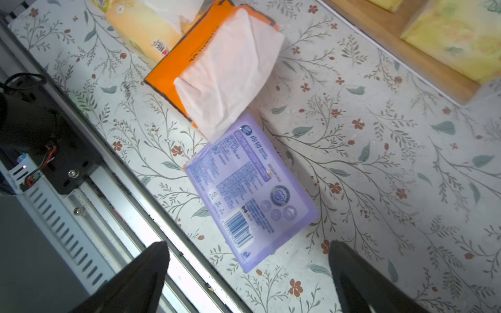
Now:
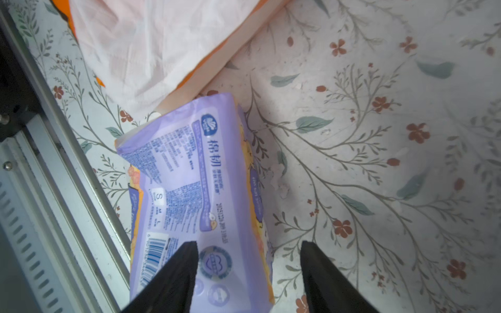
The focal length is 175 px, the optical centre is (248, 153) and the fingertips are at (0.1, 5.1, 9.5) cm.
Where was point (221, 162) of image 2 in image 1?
[261, 144]
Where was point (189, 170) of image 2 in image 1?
[237, 160]
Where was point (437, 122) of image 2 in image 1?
[366, 116]
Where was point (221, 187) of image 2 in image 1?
[266, 156]
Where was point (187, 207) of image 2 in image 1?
[242, 183]
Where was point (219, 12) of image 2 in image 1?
[253, 82]
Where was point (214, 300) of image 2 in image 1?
[289, 217]
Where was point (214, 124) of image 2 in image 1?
[249, 128]
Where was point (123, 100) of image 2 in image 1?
[208, 131]
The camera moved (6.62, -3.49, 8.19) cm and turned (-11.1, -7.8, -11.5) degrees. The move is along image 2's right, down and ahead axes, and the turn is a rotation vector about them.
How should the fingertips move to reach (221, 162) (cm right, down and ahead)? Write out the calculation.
Match in image 1: (261, 144)
Lens distortion: small
Corrected for the turn = (261, 144) rotated by (11.1, 7.8, 11.5) degrees = (291, 114)
Disparity in x = 291 - 221 = 70 px
Pixels from centre = 291 - 248 = 43 px
Depth = (focal length · move right - pixels from centre · move ahead) / disparity = (175 · 6.62 - 43 · 8.19) / 70 = (1158.5 - 352.17) / 70 = 806.33 / 70 = 11.5 cm
Right of the camera = (x - centre x) · depth / focal length = (221 - 248) · 11.5 / 175 = -1.8 cm
Down from the camera = (y - centre y) · depth / focal length = (162 - 153) · 11.5 / 175 = 0.6 cm
Offset = (right, down, depth) - fingertips = (-1.8, 0.6, 11.5) - (0.1, 5.1, 9.5) = (-1.9, -4.5, 2.0) cm
Between the fingers? no
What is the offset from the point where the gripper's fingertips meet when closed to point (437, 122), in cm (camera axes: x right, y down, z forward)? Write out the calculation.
Match in image 1: (366, 116)
Lens distortion: small, but non-square pixels can throw off triangulation
Depth ≈ 14.3 cm
Right of the camera = (x - centre x) · depth / focal length = (437 - 248) · 14.3 / 175 = 15.4 cm
Down from the camera = (y - centre y) · depth / focal length = (122 - 153) · 14.3 / 175 = -2.5 cm
Offset = (right, down, depth) - fingertips = (15.4, -2.5, 14.3) - (0.1, 5.1, 9.5) = (15.3, -7.6, 4.8) cm
Between the fingers? no
